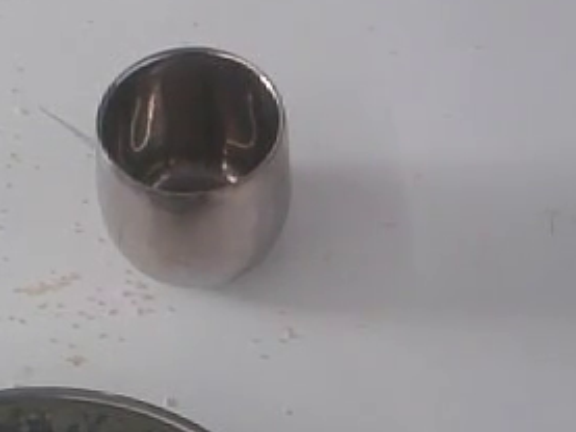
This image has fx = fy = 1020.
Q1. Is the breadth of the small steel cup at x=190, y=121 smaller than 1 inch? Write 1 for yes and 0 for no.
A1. 0

